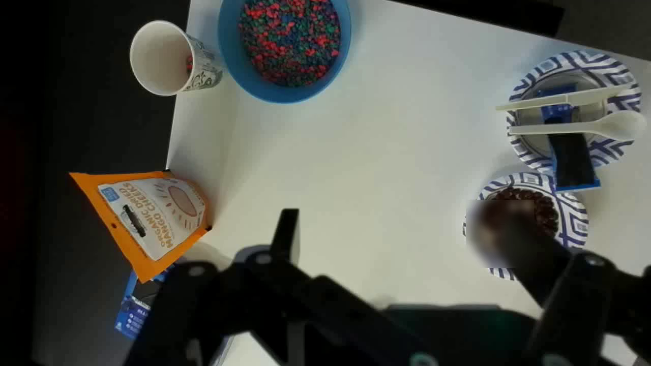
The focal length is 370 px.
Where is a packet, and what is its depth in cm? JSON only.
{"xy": [573, 157], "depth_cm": 44.9}
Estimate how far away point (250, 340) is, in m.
0.653
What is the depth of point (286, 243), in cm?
12.7
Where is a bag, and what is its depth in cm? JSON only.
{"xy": [153, 221], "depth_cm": 49.2}
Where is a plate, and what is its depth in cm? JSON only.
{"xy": [605, 65], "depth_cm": 43.1}
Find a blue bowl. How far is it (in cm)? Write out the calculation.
Location: (285, 95)
Edges: (220, 51), (348, 51)
Span in pixels = 348 - 220 = 128 px
Real span ≈ 16.4 cm
Depth = focal length · real span / span in pixels = 370 · 16.4 / 128 = 47.4 cm
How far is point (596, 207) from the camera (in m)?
0.498
